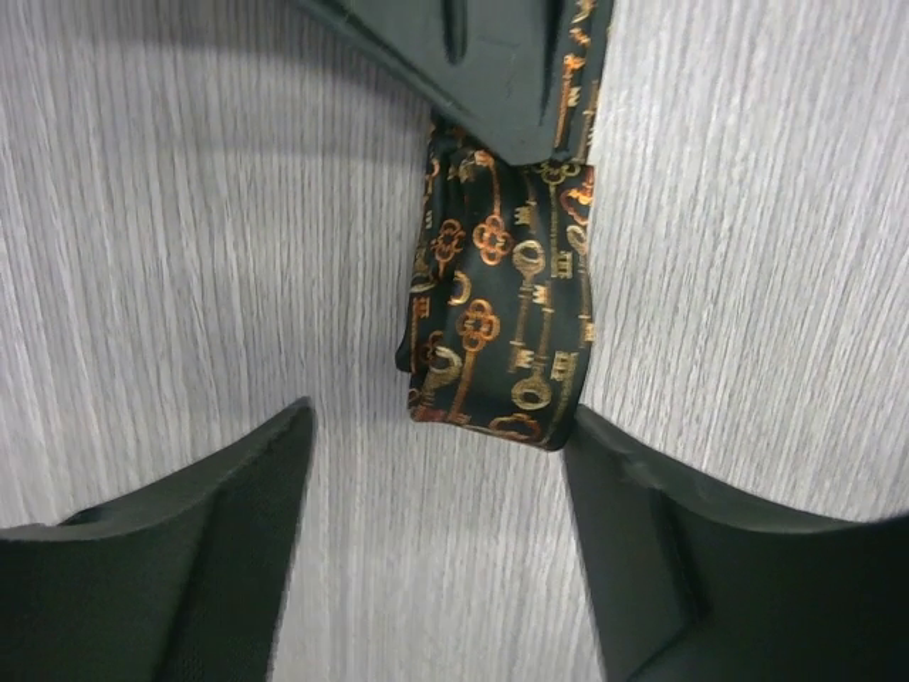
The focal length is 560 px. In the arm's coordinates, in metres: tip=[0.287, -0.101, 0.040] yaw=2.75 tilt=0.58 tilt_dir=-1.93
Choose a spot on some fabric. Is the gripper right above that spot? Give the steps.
Fabric: pixel (493, 351)
Spot straight below the gripper: (443, 412)
Gap right in the image ≈ 0.012 m
Gap up in the image ≈ 0.021 m
Image right, in the arm's axes = (cos(yaw), sin(yaw)) = (cos(2.75), sin(2.75)) = (-0.924, 0.382)
Image up, in the arm's axes = (-sin(yaw), cos(yaw)) = (-0.382, -0.924)
Move = gap right × image right + gap up × image up = 0.012 × (-0.924, 0.382) + 0.021 × (-0.382, -0.924) = (-0.019, -0.015) m
New position = tip + move = (0.287, -0.101) + (-0.019, -0.015) = (0.268, -0.116) m
Distance to move = √((-0.019)² + (-0.015)²) = 0.024 m
Lined up (within 0.02 m)? 0.024 ≥ 0.02, so no
